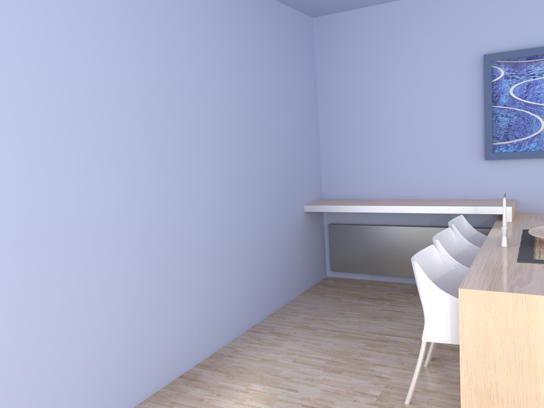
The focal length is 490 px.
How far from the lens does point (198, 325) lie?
3318mm

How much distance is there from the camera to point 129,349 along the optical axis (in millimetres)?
2771

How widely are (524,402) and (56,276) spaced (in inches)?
89.7

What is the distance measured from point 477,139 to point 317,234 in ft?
5.82

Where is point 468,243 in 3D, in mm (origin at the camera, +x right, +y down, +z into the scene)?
(1418, 284, 3508)

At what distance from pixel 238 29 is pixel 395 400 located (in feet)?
9.21

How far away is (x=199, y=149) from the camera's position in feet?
10.9

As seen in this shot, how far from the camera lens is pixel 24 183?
7.26ft

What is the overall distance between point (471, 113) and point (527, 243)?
1639 mm

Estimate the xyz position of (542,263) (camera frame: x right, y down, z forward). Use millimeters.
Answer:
(1464, 320, 2632)

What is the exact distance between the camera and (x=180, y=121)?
315cm

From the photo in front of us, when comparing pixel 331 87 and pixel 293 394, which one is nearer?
pixel 293 394

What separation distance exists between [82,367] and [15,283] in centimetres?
61

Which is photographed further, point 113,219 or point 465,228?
point 465,228

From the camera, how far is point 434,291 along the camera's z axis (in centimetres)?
253

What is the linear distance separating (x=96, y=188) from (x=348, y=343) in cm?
206

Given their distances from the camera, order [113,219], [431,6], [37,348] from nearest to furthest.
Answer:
[37,348]
[113,219]
[431,6]

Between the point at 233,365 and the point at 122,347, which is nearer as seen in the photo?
the point at 122,347

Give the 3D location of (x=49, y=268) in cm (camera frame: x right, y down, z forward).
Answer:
(-107, 31, 232)

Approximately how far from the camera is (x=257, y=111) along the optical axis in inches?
157

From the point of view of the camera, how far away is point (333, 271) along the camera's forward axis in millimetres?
5117

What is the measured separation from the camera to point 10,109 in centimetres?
215

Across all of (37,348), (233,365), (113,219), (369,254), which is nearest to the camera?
(37,348)
